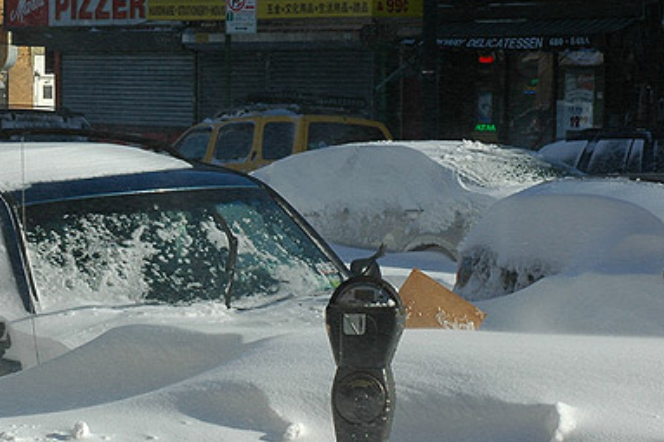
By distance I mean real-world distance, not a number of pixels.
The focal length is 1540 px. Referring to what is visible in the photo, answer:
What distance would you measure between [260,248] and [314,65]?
21.9 m

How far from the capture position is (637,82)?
947 inches

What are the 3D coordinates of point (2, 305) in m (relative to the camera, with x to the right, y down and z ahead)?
(-1.32, 0.34, 6.15)

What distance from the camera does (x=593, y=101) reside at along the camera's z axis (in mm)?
24884

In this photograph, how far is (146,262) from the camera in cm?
658

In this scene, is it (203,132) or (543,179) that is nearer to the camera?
(543,179)

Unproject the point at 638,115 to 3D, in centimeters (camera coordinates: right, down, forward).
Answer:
(476, -164, 2405)

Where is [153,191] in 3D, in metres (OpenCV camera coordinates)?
(-0.80, -0.13, 6.84)

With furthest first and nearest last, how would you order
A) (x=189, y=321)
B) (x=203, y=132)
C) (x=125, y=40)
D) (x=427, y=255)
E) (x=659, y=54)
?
(x=125, y=40)
(x=659, y=54)
(x=203, y=132)
(x=427, y=255)
(x=189, y=321)

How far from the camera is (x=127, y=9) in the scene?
30.8m

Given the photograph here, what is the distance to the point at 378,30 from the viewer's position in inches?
1045

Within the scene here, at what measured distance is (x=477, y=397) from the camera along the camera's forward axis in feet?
16.4

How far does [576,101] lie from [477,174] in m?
10.7

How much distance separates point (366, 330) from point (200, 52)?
25.9m

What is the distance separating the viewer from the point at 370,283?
4.63m

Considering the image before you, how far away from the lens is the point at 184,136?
19.7 metres

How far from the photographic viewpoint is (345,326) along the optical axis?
4.63 metres

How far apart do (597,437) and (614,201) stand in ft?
14.3

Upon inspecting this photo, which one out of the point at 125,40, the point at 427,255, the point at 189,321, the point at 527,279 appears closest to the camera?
the point at 189,321

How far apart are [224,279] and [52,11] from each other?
26.4m

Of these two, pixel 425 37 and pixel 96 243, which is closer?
pixel 96 243

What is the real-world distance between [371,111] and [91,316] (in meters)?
21.6

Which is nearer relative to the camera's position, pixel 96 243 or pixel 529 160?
pixel 96 243
